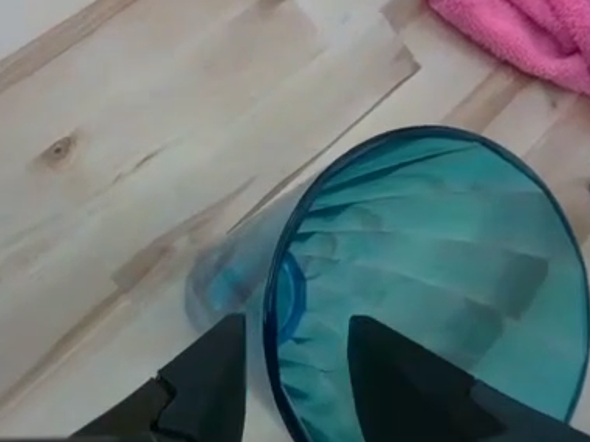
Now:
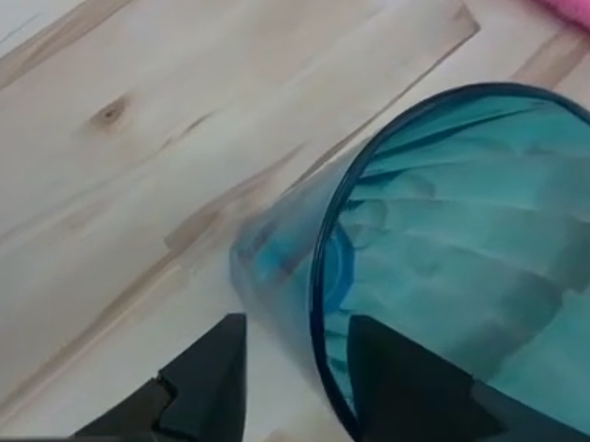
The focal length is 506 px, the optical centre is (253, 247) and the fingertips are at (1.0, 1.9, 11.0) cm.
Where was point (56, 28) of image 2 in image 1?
[4, 67]
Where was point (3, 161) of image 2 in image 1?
out of view
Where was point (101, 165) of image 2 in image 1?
[50, 201]
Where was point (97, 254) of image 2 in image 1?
[46, 289]
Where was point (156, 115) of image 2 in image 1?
[106, 152]
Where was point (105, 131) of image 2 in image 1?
[53, 167]
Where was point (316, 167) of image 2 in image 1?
[265, 201]
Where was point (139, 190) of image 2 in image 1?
[89, 225]
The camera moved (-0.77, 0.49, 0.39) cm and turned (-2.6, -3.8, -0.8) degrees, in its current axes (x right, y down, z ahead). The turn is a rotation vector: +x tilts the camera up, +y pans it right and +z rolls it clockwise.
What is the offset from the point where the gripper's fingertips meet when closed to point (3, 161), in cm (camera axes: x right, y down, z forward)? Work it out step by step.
Match in image 1: out of view, so can't triangulate
Depth by eye ≈ 22.5 cm
Right of the camera = (x - centre x) * depth / focal length = (3 - 253) * 22.5 / 506 = -11.1 cm
Down from the camera = (y - centre y) * depth / focal length = (161 - 247) * 22.5 / 506 = -3.8 cm
From the fingertips = (right, down, depth) - fingertips = (-11.1, -3.8, 22.5) - (1.0, 1.9, 11.0) = (-12.1, -5.7, 11.5) cm
Between the fingers? no
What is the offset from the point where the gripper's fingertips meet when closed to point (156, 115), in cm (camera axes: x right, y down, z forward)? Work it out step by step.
Match in image 1: (106, 152)
Lens distortion: small
Without the rotation = (106, 152) rotated by (2.6, 3.8, 0.8) degrees = (142, 128)
Disparity in x = 142 - 156 = -14 px
Pixels from centre = 142 - 253 = -111 px
Depth = (focal length * move right - pixels from centre * move ahead) / disparity = (506 * (-0.77) - (-111) * 0.39) / (-14) = (-389.62 - (-43.29)) / (-14) = -346.33 / (-14) = 24.7 cm
Right of the camera = (x - centre x) * depth / focal length = (156 - 253) * 24.7 / 506 = -4.7 cm
Down from the camera = (y - centre y) * depth / focal length = (115 - 247) * 24.7 / 506 = -6.4 cm
From the fingertips = (right, down, depth) - fingertips = (-4.7, -6.4, 24.7) - (1.0, 1.9, 11.0) = (-5.7, -8.3, 13.7) cm
Between the fingers? no
